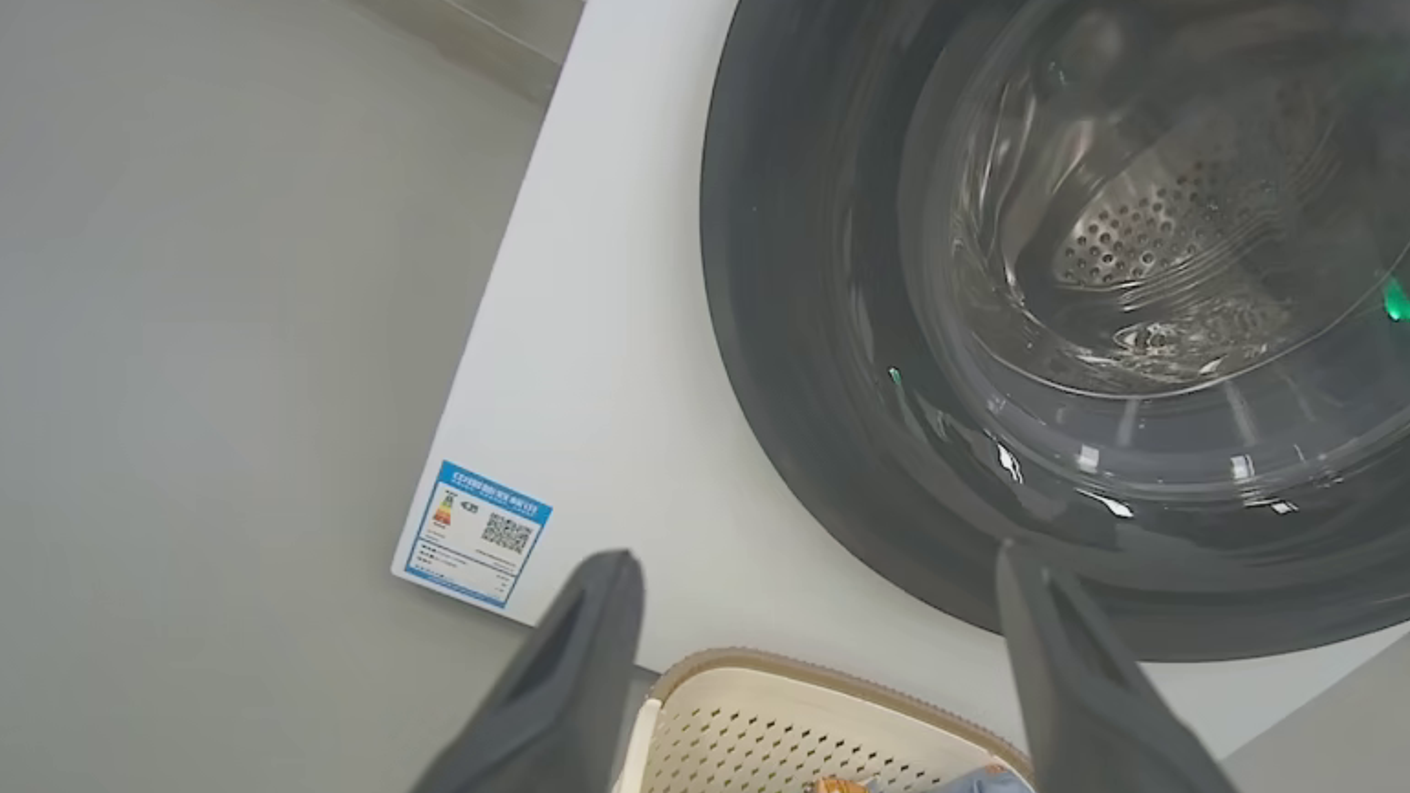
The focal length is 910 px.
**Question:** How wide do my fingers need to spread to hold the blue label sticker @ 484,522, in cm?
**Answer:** Approximately 6.4 centimetres.

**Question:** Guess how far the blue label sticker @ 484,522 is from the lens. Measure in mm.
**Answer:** Approximately 525 millimetres.

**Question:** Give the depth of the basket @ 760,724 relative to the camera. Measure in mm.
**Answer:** Approximately 541 millimetres.

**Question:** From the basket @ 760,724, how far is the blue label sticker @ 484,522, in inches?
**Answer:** Approximately 7.9 inches.

